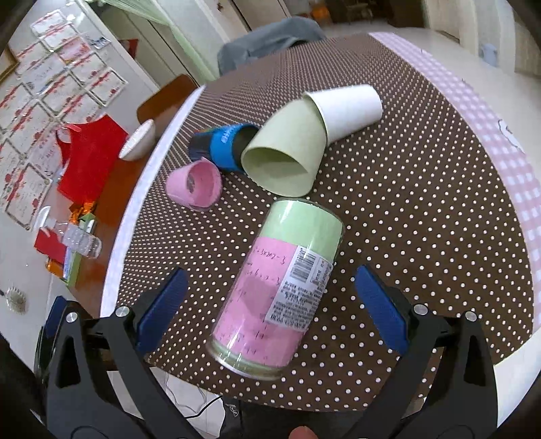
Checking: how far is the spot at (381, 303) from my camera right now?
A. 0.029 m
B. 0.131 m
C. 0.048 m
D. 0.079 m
D. 0.079 m
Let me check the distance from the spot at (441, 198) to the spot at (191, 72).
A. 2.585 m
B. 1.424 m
A. 2.585 m
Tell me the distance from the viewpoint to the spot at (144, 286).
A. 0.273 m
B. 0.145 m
A. 0.273 m
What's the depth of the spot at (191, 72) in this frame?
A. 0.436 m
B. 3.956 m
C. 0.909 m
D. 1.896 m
D. 1.896 m
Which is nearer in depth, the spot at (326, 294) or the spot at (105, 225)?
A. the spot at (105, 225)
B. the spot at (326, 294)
B. the spot at (326, 294)
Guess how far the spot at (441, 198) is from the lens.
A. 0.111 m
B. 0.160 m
B. 0.160 m
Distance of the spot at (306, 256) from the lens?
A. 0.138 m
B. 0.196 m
A. 0.138 m
